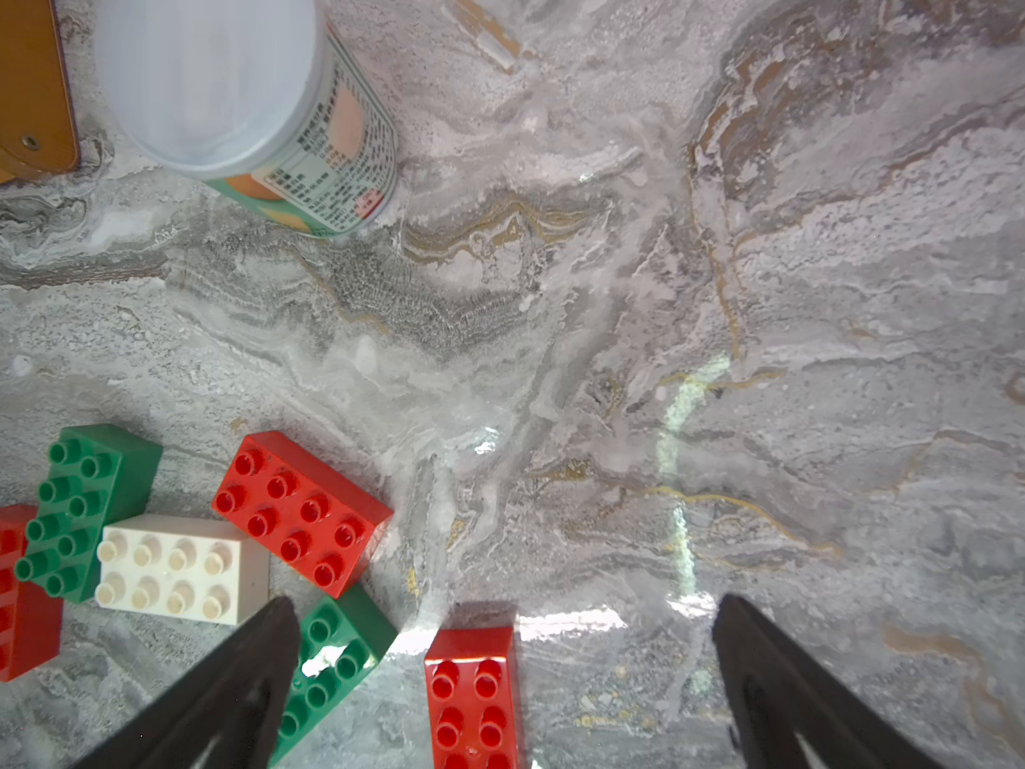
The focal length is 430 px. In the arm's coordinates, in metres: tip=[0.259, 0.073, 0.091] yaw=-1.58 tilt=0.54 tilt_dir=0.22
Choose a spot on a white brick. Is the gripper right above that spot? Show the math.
White brick: at (162, 556)
Spot straight below the gripper: (531, 524)
Offset right in the image ~ -0.150 m
Offset up in the image ~ -0.013 m
Image right, in the arm's axes = (cos(yaw), sin(yaw)) = (cos(-1.58), sin(-1.58)) = (-0.009, -1.000)
Image up, in the arm's axes = (-sin(yaw), cos(yaw)) = (1.000, -0.009)
Move = offset right * image right + offset up * image up = -0.150 * (-0.009, -1.000) + (-0.013) * (1.000, -0.009) = (-0.012, 0.150) m
New position = tip + move = (0.259, 0.073) + (-0.012, 0.150) = (0.247, 0.223) m
Length of the move = sqrt((-0.012)**2 + 0.150**2) = 0.150 m
Lined up (within 0.02 m)? 0.150 >= 0.02, so no
